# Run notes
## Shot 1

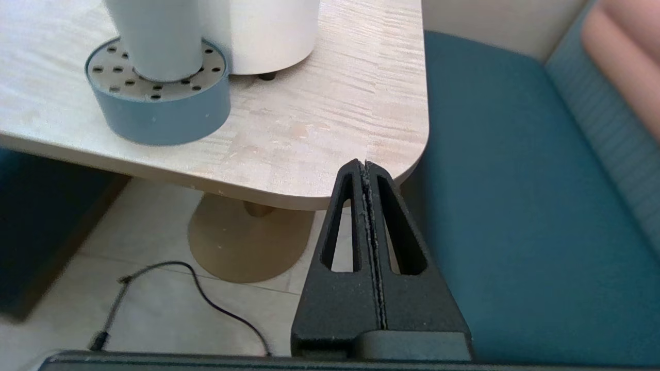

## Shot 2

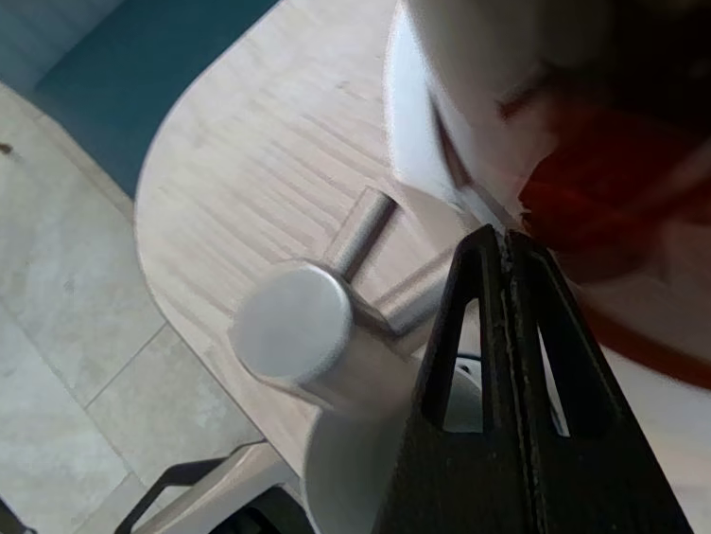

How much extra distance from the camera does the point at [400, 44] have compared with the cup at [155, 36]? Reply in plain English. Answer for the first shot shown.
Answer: Depth difference is 0.257 metres.
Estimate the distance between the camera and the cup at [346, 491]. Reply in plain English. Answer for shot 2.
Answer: 0.220 metres from the camera.
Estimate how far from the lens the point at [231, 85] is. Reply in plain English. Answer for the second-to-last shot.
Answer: About 0.382 metres from the camera.
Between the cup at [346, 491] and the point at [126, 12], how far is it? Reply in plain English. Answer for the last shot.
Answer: Estimated: 1.066 metres.
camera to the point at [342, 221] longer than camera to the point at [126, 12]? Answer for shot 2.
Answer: nope
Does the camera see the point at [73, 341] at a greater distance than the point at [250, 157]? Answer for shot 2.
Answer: yep
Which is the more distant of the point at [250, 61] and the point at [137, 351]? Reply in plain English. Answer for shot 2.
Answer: The point at [137, 351] is further.
